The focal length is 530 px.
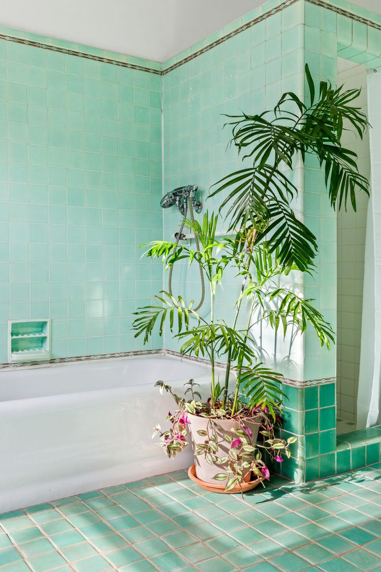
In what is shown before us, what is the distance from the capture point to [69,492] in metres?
2.34

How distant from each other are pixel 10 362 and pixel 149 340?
3.03ft

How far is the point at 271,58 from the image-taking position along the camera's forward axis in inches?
103

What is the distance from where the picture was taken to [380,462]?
2768 mm

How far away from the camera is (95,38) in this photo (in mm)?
3166

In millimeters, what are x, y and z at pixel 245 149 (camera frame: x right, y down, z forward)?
(299, -734, 2832)

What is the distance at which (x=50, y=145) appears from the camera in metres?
3.13

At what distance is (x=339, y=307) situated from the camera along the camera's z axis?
3592 millimetres

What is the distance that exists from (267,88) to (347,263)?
54.9 inches

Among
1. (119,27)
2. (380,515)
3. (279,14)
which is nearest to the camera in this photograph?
(380,515)

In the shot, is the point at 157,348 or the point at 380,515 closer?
the point at 380,515

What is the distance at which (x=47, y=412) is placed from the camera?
2291 millimetres

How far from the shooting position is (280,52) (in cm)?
256

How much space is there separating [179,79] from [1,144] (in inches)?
47.3

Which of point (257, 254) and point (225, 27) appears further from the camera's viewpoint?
point (225, 27)

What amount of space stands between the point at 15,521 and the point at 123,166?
7.14ft

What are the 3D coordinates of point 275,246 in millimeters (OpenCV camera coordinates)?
(368, -173, 2285)

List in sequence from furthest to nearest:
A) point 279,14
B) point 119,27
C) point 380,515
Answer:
point 119,27 → point 279,14 → point 380,515

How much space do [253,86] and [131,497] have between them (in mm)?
2111

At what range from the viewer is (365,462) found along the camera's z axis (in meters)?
2.71

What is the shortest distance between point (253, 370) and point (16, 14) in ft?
7.52

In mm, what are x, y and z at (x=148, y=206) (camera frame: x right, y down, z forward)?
(-284, -535, 3527)

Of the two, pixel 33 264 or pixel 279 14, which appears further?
pixel 33 264
